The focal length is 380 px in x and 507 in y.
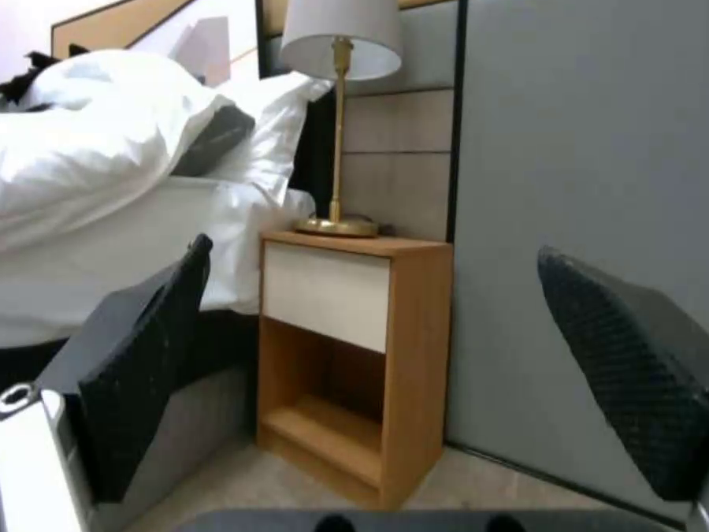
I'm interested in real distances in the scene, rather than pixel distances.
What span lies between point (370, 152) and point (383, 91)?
0.132 meters

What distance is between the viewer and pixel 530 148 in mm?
922

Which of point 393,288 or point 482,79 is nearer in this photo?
point 393,288

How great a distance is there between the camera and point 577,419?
2.994ft

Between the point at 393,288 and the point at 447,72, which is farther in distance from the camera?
the point at 447,72

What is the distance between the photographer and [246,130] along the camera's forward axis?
975mm

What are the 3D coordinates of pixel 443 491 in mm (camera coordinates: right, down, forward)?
(209, 396, 895)

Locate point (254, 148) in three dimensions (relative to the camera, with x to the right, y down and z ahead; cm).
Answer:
(-25.9, -22.7, 97.9)

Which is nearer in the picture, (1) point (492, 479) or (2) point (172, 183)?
(2) point (172, 183)

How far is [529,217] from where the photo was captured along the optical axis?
0.934 metres

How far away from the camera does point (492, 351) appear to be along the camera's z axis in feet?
3.269

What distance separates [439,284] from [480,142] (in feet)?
0.975

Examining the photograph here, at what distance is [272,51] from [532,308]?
0.919 m

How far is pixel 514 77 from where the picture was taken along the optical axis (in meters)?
0.924

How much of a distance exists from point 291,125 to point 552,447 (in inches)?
36.15

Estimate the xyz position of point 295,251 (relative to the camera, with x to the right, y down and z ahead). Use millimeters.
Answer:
(-137, -24, 877)

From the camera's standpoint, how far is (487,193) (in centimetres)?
97.6

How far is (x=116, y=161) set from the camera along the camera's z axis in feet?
1.996

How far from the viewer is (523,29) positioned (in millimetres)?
907

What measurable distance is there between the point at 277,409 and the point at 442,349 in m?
0.454
